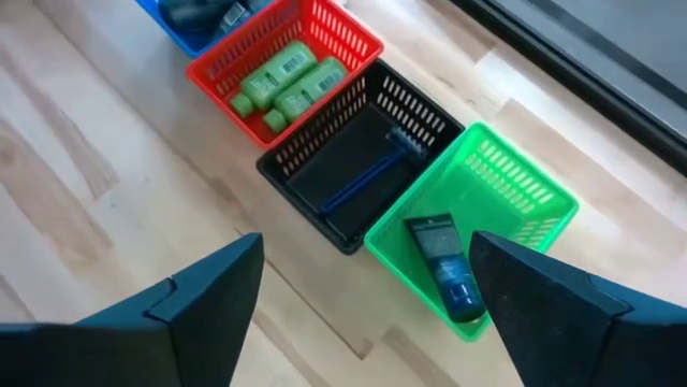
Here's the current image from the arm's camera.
How far ahead of the fingertips, along the gripper's axis, is the black basket at pixel (354, 173)? Report lengths in meters. Format: JSON Answer: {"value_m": 0.236}
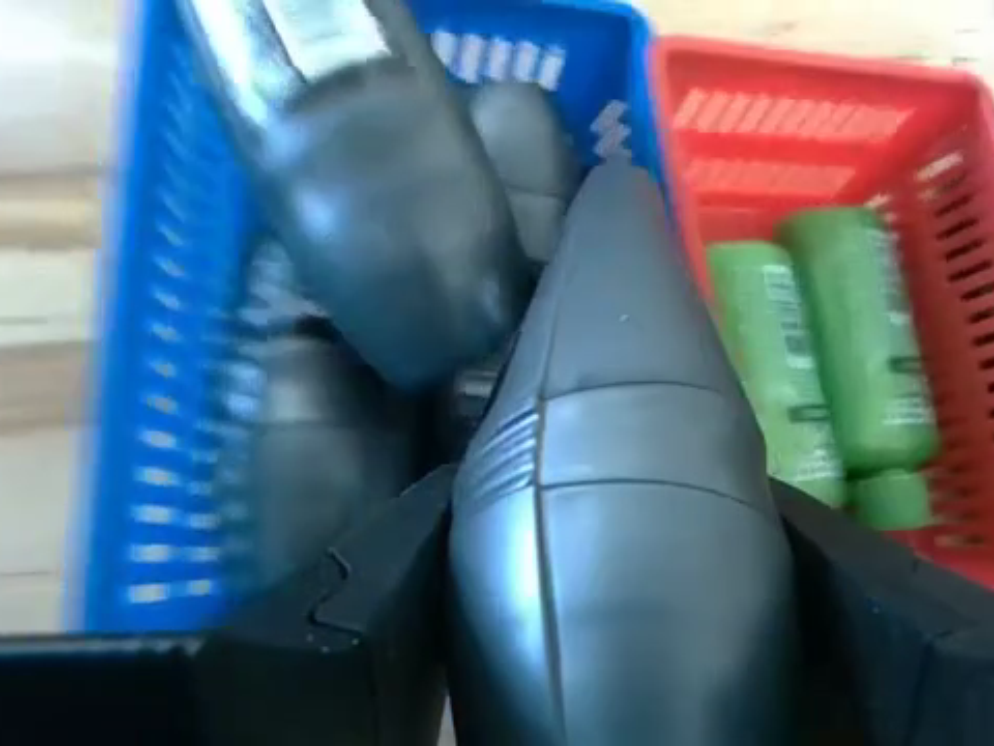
How far ahead of the fingertips, along the gripper's axis, is the grey mini bottle at pixel (367, 197)? Report lengths in meters. Format: JSON Answer: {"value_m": 0.020}
